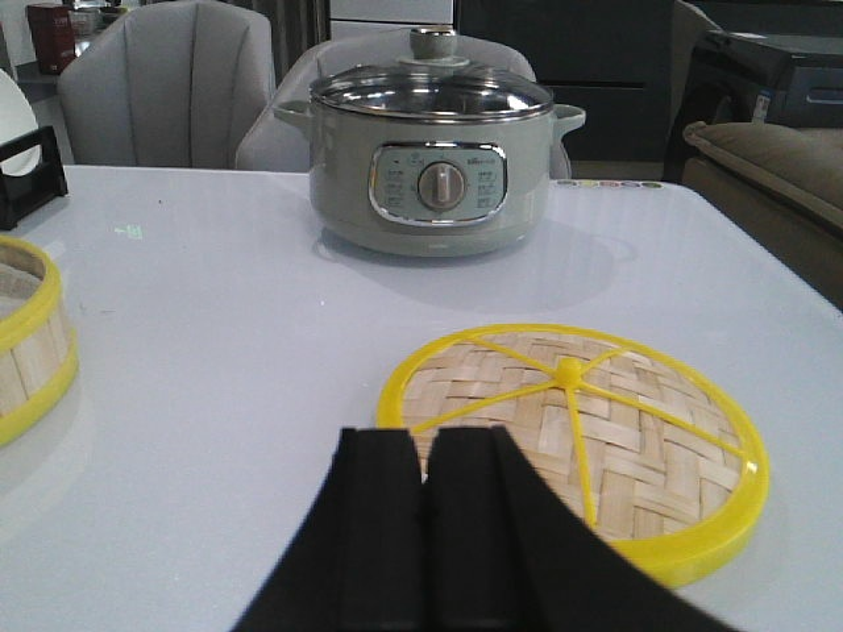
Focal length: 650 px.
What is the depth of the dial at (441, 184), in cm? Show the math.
True span ≈ 4.0 cm
Endpoints: (441, 162), (441, 210)
Span in the image = 210 - 162 = 48 px
Depth = focal length · true span / span in the image = 650 · 4.0 / 48 = 54.2 cm
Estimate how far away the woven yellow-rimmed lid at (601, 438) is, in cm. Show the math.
True span ≈ 21.7 cm
Endpoints: (419, 350), (759, 515)
Span in the image = √((759 - 419)² + (515 - 350)²) = 378 px
Depth = focal length · true span / span in the image = 650 · 21.7 / 378 = 37.3 cm
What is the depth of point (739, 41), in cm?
190.4
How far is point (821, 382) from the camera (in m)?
0.464
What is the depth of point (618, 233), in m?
0.709
